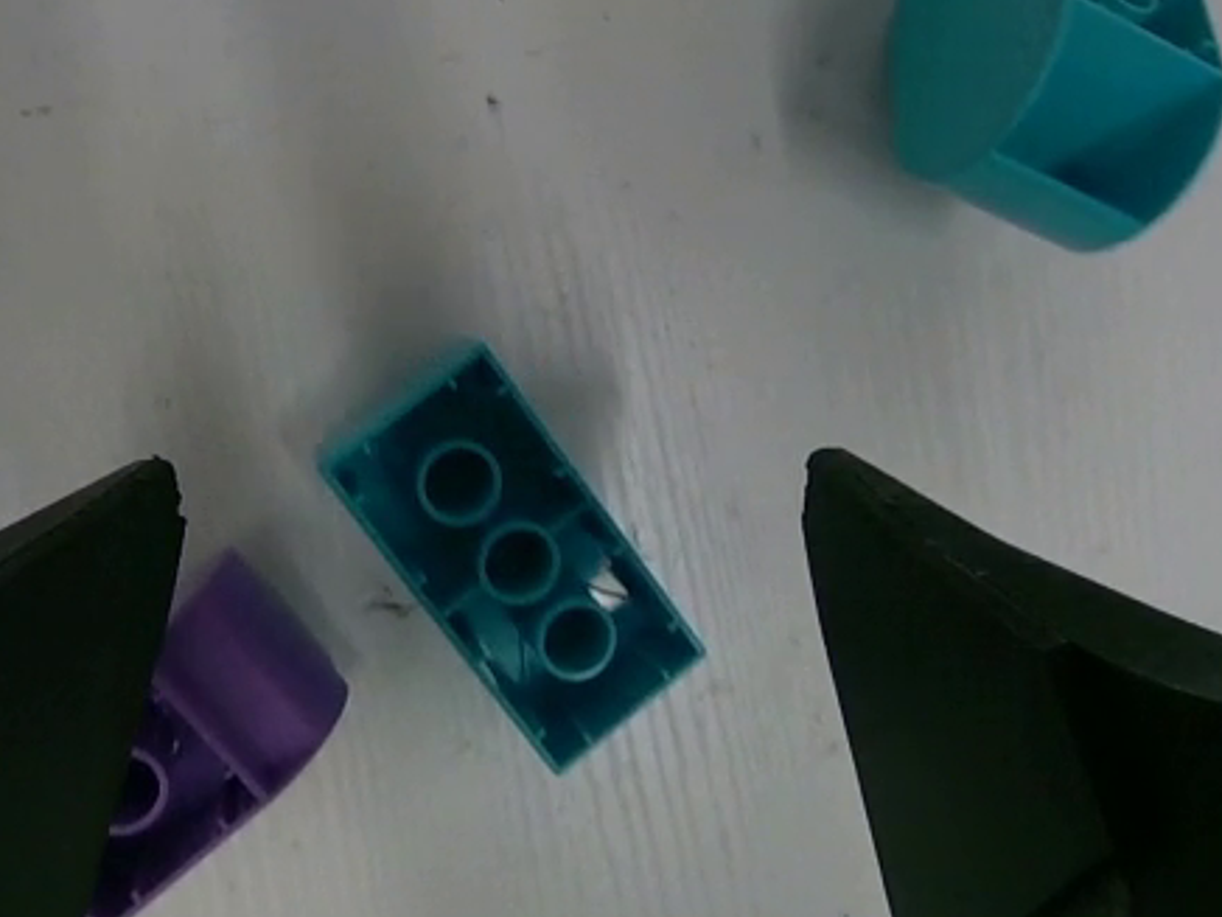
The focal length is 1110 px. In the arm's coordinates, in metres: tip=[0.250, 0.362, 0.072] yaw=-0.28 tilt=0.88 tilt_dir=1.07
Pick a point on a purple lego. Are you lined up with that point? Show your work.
Purple lego: at (248, 696)
Spot straight below the gripper: (458, 460)
Gap right in the image ≈ -0.032 m
Gap up in the image ≈ -0.035 m
Image right, in the arm's axes = (cos(yaw), sin(yaw)) = (cos(-0.28), sin(-0.28)) = (0.961, -0.276)
Image up, in the arm's axes = (-sin(yaw), cos(yaw)) = (0.276, 0.961)
Move = gap right × image right + gap up × image up = -0.032 × (0.961, -0.276) + (-0.035) × (0.276, 0.961) = (-0.040, -0.025) m
Goal = tip + move = (0.250, 0.362) + (-0.040, -0.025) = (0.210, 0.337) m
Length of the move = √((-0.040)² + (-0.025)²) = 0.047 m
Lined up (within 0.02 m)? 0.047 ≥ 0.02, so no
